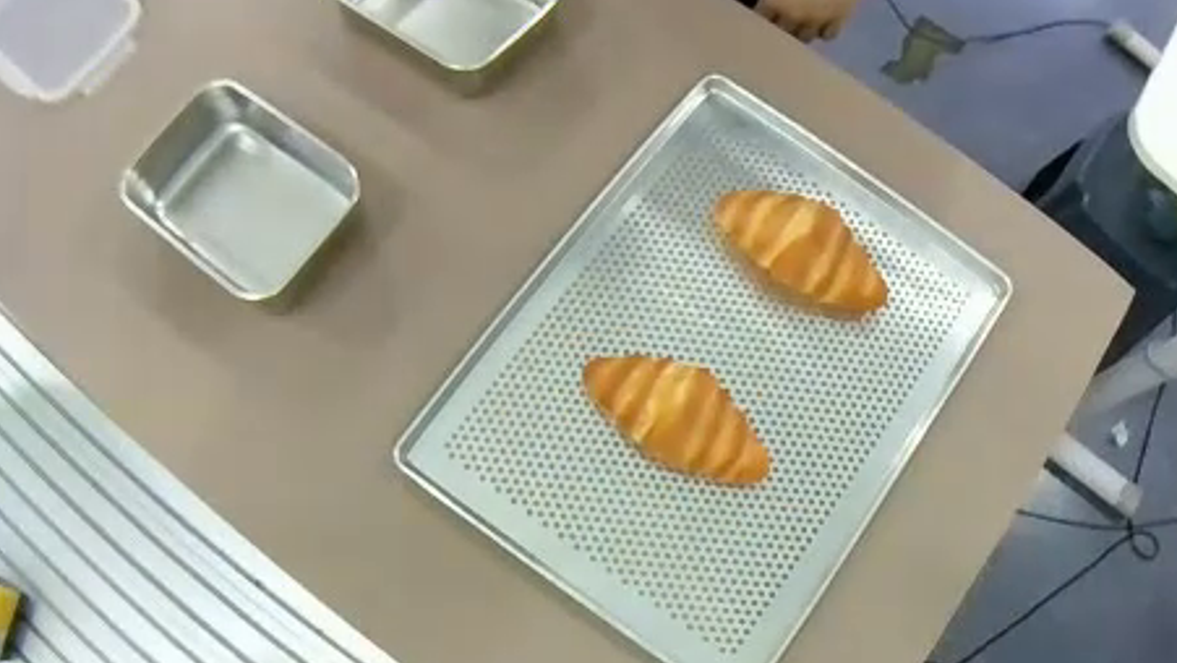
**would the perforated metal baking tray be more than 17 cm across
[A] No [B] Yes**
[B]

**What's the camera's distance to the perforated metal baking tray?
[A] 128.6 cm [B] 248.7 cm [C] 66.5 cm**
[C]

